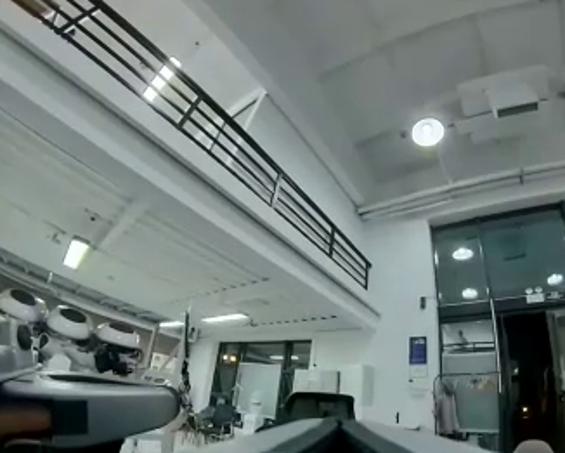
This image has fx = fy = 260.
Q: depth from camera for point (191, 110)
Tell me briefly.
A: Looking through the camera, point (191, 110) is about 2.63 metres away.
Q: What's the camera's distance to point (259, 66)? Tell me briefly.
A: Seen from the camera, point (259, 66) lies at a depth of 3.92 metres.
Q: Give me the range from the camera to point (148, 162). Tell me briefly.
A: Point (148, 162) sits 2.08 metres from the camera.
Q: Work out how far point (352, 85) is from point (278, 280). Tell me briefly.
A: The vector from point (352, 85) to point (278, 280) has a length of 3.80 metres.
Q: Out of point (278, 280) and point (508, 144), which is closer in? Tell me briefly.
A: Out of point (278, 280) and point (508, 144), closest to the camera is point (278, 280).
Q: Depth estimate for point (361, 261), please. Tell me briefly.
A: Along the camera's viewing axis, point (361, 261) is 4.92 metres out.
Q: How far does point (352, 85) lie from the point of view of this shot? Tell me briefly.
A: The distance between the lens and point (352, 85) is 4.62 metres.
